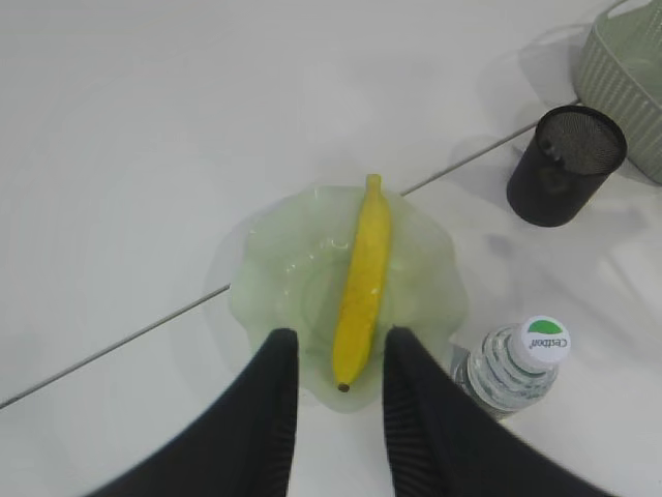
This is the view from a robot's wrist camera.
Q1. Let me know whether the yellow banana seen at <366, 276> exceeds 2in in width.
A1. no

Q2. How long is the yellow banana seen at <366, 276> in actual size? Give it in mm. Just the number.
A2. 186

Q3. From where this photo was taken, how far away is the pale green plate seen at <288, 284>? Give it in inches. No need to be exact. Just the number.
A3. 21

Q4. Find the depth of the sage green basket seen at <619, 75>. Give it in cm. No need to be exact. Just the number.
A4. 54

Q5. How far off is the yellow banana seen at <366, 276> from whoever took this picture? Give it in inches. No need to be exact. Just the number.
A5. 20

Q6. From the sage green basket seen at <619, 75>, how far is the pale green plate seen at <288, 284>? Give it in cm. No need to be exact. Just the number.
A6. 41

